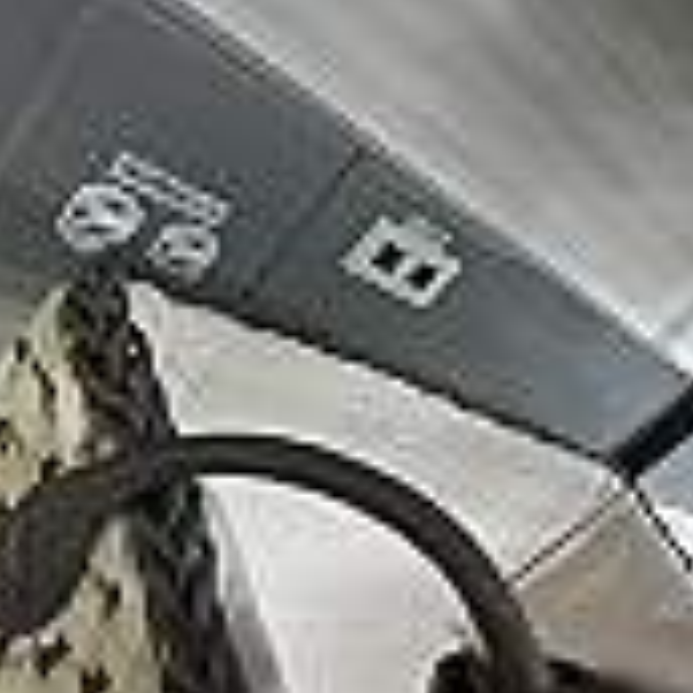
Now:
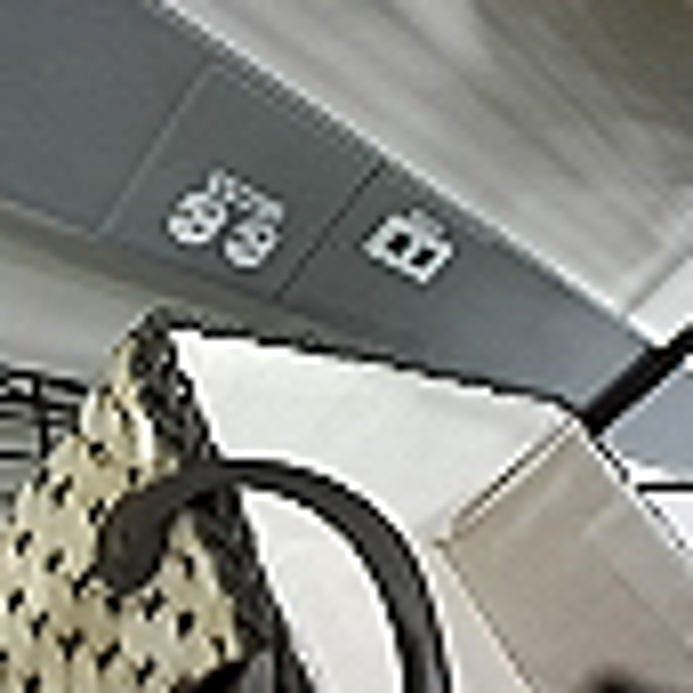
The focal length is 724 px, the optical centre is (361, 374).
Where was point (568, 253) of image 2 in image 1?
[600, 271]
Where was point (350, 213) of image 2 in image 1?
[320, 216]
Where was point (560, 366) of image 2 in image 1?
[591, 405]
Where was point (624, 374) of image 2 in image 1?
[662, 414]
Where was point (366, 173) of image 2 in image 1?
[343, 161]
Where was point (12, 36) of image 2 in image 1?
out of view
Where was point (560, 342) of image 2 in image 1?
[588, 379]
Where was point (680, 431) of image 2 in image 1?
out of view
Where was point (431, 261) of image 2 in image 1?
[432, 282]
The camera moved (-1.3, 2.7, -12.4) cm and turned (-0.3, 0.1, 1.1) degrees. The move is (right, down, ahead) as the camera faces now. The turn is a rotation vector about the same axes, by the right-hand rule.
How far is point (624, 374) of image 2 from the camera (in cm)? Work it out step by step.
In image 1: (662, 414)
Lens distortion: small
Corrected for the turn = (662, 414) rotated by (0.3, -0.1, -1.1) degrees = (661, 404)
Shift in x = 661 - 624 = 37 px
Pixels from centre = 661 - 361 = 300 px
Depth = (focal length · move right - pixels from centre · move ahead) / shift = (724 · (-1.3) - 300 · (-12.4)) / 37 = (-941.2 - (-3720)) / 37 = 2778.8 / 37 = 75.1 cm
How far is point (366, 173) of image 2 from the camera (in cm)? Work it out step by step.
In image 1: (343, 161)
Lens distortion: small
Corrected for the turn = (343, 161) rotated by (0.3, -0.1, -1.1) degrees = (338, 157)
Shift in x = 338 - 366 = -28 px
Pixels from centre = 338 - 361 = -23 px
Depth = (focal length · move right - pixels from centre · move ahead) / shift = (724 · (-1.3) - (-23) · (-12.4)) / (-28) = (-941.2 - 285.2) / (-28) = -1226.4 / (-28) = 43.8 cm
